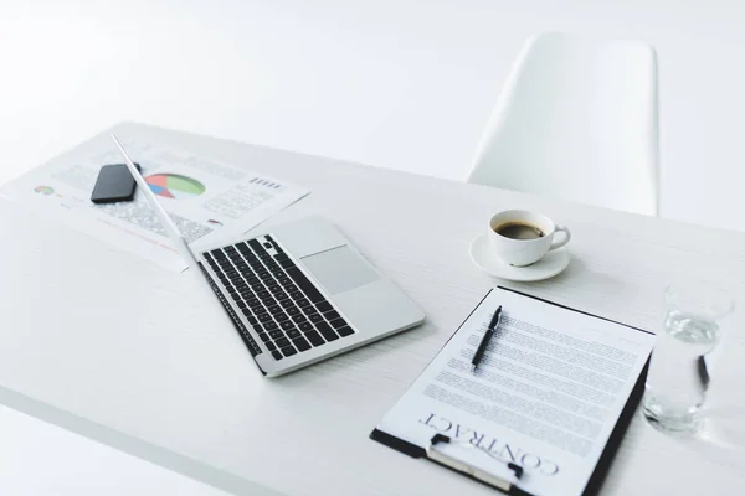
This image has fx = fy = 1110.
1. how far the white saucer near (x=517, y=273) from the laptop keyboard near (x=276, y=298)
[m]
About 0.31 meters, straight-line.
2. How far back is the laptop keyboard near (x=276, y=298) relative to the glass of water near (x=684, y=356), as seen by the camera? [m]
0.19 meters more distance.
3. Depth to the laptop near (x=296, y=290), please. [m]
Roughly 1.40 meters from the viewpoint.
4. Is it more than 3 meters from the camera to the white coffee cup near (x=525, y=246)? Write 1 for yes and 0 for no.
0
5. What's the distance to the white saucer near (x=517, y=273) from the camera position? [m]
Somewhere near 1.42 meters.
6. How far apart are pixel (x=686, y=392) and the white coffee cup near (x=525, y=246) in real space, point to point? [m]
Around 0.30 meters.
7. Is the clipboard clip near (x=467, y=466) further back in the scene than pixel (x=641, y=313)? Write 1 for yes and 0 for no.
0
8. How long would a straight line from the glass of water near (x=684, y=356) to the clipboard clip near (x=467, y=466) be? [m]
About 0.27 meters, straight-line.
